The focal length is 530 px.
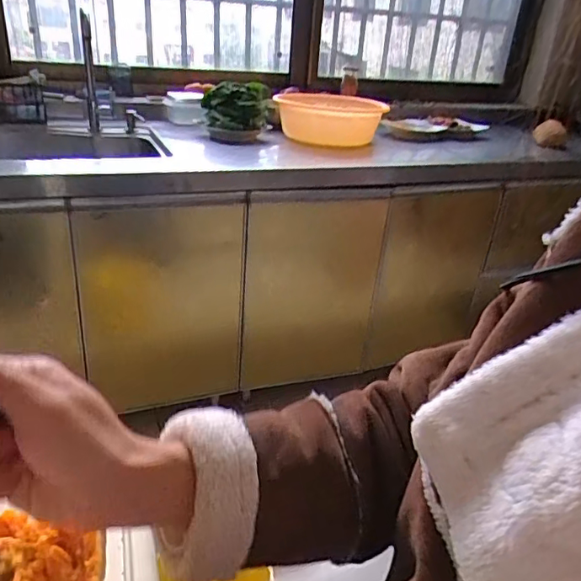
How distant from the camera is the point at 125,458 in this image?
0.282 meters

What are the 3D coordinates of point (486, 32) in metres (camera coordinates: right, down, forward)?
(0.773, -1.019, 2.106)

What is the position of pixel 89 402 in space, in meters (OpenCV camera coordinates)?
(-0.107, 0.060, 0.285)

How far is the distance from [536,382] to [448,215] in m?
1.338

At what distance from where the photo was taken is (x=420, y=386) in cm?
37.6

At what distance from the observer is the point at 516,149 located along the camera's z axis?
1778 millimetres

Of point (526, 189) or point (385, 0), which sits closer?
point (526, 189)

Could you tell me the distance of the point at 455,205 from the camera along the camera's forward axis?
1514mm

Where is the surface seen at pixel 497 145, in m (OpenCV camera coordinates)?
(0.678, -0.476, 1.749)

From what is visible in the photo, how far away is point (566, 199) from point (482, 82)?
754 millimetres

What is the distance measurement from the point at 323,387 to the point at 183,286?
2.208ft

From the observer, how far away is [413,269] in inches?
63.72

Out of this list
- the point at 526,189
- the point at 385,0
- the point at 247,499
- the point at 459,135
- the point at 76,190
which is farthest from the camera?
the point at 385,0

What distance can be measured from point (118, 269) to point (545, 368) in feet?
5.451

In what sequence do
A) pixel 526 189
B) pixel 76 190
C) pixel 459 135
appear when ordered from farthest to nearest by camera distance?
1. pixel 459 135
2. pixel 526 189
3. pixel 76 190

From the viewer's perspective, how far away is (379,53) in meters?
1.993

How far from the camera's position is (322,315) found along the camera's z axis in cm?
191.9

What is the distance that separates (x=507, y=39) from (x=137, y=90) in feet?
4.779

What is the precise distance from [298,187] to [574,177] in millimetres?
851

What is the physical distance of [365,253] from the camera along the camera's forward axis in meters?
1.891

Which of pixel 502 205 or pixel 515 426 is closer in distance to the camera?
pixel 515 426

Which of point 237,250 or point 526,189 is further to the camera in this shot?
point 237,250

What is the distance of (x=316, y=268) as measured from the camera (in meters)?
1.852
